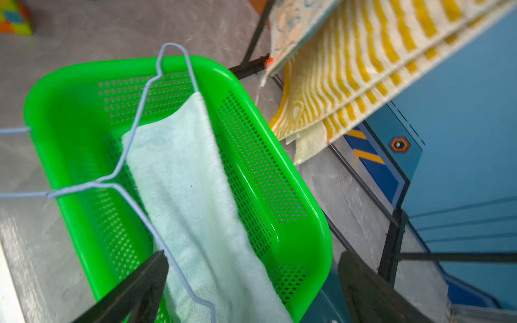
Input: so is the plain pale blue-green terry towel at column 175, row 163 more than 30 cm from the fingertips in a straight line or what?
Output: nope
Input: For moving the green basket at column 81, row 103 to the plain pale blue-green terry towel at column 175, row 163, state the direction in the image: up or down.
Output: down
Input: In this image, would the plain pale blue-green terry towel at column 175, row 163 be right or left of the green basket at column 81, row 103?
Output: right
